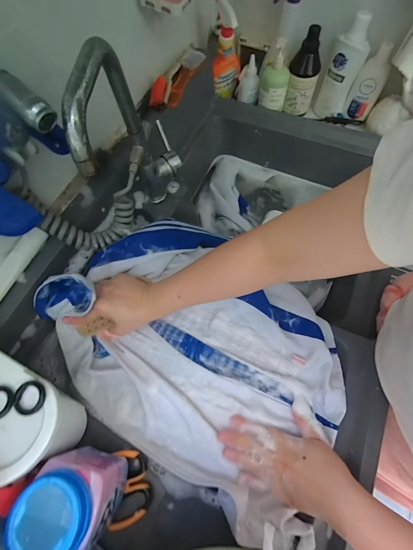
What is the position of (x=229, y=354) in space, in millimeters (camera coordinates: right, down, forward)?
(40, 135, 451)

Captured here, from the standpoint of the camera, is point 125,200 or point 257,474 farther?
point 125,200

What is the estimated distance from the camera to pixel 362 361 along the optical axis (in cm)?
42.7

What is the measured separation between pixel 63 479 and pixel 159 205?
46.4 cm

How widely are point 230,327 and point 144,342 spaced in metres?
0.155

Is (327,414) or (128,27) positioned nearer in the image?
(327,414)

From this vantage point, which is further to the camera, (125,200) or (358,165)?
(358,165)

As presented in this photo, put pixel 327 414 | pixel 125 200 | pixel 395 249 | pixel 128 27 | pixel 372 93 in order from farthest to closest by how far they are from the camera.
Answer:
pixel 372 93 > pixel 128 27 > pixel 125 200 > pixel 327 414 > pixel 395 249

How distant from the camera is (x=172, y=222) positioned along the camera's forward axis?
541 millimetres

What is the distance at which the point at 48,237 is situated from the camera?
463mm

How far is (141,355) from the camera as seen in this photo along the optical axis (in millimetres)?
456

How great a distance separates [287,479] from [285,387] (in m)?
0.118

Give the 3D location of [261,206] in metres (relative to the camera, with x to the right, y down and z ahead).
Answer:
(0.168, -0.210, 0.805)

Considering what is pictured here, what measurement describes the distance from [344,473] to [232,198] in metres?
0.674

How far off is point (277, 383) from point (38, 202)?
486 mm

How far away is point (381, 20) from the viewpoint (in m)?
0.675

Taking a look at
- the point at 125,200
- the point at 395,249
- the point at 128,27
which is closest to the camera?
the point at 395,249

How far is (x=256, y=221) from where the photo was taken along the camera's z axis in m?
0.791

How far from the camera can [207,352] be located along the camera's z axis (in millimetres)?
456

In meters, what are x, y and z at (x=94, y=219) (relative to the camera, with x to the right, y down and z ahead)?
(-0.222, -0.111, 0.523)

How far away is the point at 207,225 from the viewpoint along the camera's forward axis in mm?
782

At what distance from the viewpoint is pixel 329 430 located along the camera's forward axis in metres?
0.390

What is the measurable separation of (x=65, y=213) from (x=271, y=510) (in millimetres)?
572
